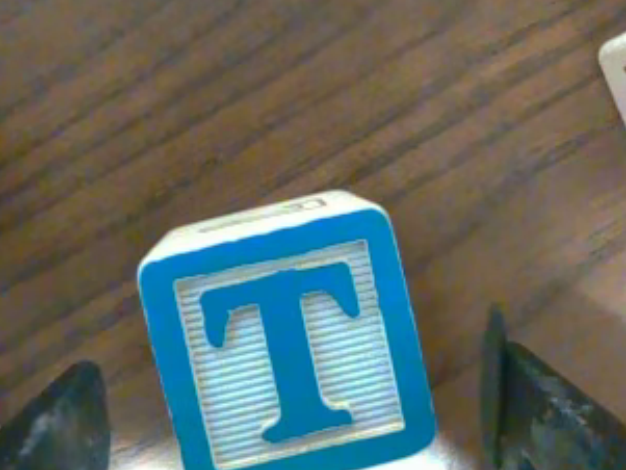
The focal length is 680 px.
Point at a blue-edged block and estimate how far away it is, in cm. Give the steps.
Position in the image: (277, 308)
Opposite edges: (160, 373), (411, 314)
Span in the image = sqrt((411 - 160)^2 + (373 - 314)^2) = 258 px
True span ≈ 2.9 cm
Distance = focal length * true span / span in the image = 680 * 2.9 / 258 = 7.6 cm
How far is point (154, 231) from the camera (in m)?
0.106
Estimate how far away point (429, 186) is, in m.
0.108
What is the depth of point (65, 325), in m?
0.106
